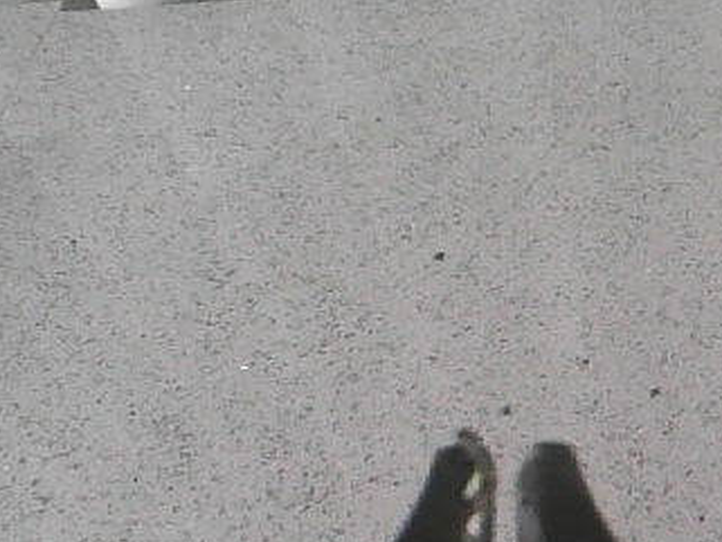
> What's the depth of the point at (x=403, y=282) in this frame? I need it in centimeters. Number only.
49.5
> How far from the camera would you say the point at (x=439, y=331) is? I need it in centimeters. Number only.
47.1
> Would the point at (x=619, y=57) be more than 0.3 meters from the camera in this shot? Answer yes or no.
Yes
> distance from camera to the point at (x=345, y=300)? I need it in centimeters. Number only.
49.7
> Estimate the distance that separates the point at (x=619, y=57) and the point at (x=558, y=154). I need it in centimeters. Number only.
7.5
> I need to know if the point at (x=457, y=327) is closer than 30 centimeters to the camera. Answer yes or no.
No
